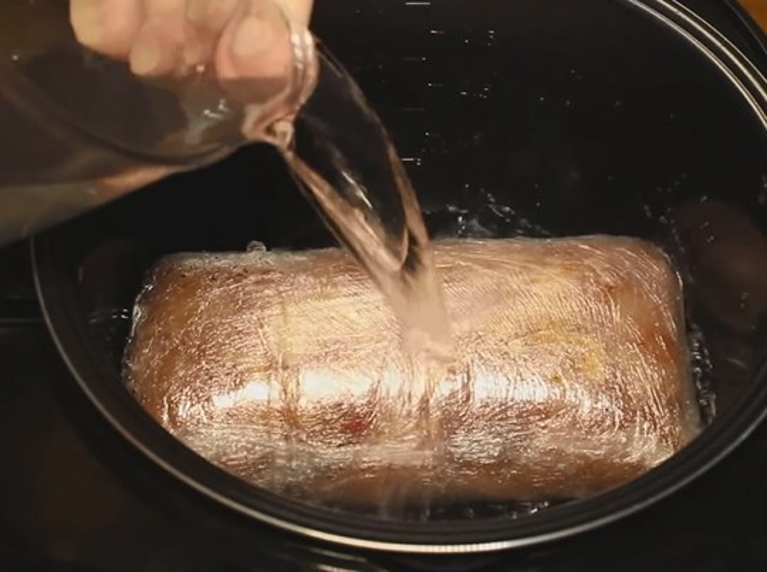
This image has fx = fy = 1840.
<question>In this picture, how far from the camera is the plastic-wrapped meat roll at (x=348, y=369)? (in centimetres)</question>
<answer>80.1</answer>
<question>Tell me the distance from the camera to pixel (x=301, y=443). (in centimetres)</question>
<answer>79.1</answer>
<question>What's the camera depth reading for pixel (x=58, y=444)? (in centimetres)</question>
<answer>71.2</answer>
<question>If I'm looking through this camera, how far away is pixel (x=473, y=427)? (in centimetres)</question>
<answer>80.0</answer>
<question>If you measured straight from pixel (x=473, y=427) to the plastic-wrapped meat roll at (x=348, y=369) with a ruler, what would you get? (in centimetres)</question>
<answer>6.0</answer>
<question>how about pixel (x=289, y=324), is it farther than 40 cm from the camera
Write 1 for yes and 0 for no.</question>
<answer>1</answer>
<question>How far do you reckon pixel (x=289, y=324) is from pixel (x=58, y=444)? (in centimetres)</question>
<answer>13.8</answer>
